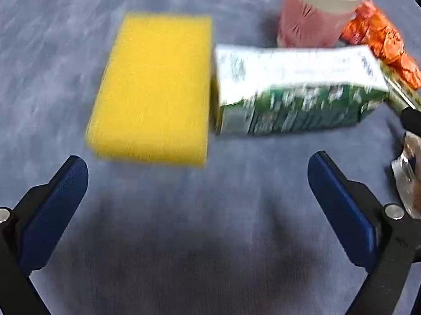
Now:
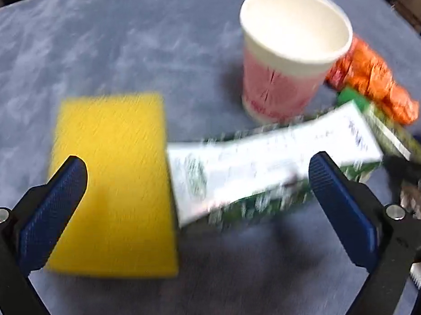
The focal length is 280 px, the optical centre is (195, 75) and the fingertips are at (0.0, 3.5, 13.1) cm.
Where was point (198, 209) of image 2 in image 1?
[236, 93]
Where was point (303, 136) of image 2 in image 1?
[324, 57]
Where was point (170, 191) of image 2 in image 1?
[211, 83]
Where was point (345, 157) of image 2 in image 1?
[357, 80]
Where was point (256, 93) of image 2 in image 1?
[289, 28]
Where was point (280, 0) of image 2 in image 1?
out of view
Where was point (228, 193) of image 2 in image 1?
[262, 83]
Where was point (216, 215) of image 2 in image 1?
[250, 101]
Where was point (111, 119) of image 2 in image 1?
[168, 29]
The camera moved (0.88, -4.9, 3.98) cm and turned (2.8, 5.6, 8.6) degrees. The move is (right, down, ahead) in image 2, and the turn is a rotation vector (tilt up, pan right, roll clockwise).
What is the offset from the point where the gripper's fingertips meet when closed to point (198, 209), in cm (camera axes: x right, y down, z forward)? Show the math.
Match in image 1: (236, 93)
Lens distortion: too large to triangulate
Estimated depth ≈ 12.3 cm
Right of the camera ≈ 0.2 cm
Down from the camera ≈ 6.4 cm
From the fingertips = (right, down, depth) - fingertips = (0.2, 6.4, 12.3) - (0.0, 3.5, 13.1) = (0.2, 2.9, -0.8) cm
Between the fingers? no
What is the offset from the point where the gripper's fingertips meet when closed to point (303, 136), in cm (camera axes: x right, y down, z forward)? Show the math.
Match in image 1: (324, 57)
Lens distortion: too large to triangulate
Estimated depth ≈ 14.3 cm
Right of the camera ≈ 5.9 cm
Down from the camera ≈ 3.4 cm
From the fingertips = (right, down, depth) - fingertips = (5.9, 3.4, 14.3) - (0.0, 3.5, 13.1) = (5.9, -0.1, 1.2) cm
Between the fingers? no
